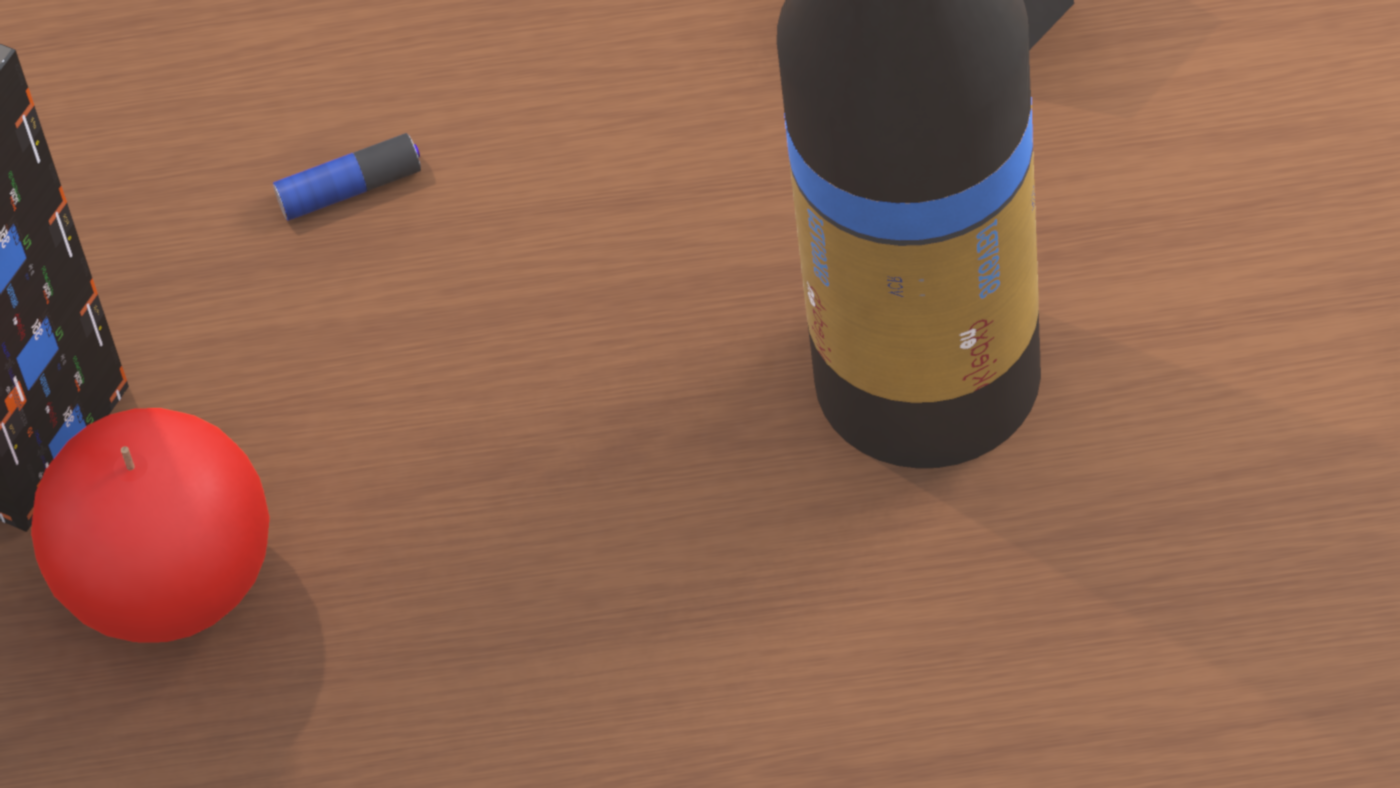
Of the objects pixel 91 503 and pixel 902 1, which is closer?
pixel 902 1

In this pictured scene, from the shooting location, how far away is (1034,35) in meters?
1.61

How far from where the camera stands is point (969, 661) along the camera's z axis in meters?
1.48

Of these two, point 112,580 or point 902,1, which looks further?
point 112,580

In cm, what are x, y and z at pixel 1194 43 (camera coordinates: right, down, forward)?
(17.3, -12.2, 160.6)

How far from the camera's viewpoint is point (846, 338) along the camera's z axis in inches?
57.85

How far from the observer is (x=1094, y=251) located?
1561 mm

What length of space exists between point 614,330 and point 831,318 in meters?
0.12

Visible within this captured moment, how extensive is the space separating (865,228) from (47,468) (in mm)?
282

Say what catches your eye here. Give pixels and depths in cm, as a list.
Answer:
- battery (347, 176): 158.8 cm

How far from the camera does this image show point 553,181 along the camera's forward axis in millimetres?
1596

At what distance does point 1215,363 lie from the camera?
5.025ft

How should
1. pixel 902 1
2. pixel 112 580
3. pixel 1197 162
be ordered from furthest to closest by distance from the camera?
1. pixel 1197 162
2. pixel 112 580
3. pixel 902 1

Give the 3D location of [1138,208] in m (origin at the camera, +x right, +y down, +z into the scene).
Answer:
(0.150, -0.063, 1.569)

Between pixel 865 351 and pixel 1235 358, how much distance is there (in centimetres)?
14.1

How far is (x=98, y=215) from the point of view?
1.60 m

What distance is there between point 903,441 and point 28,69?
360mm

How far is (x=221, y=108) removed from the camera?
5.332 ft
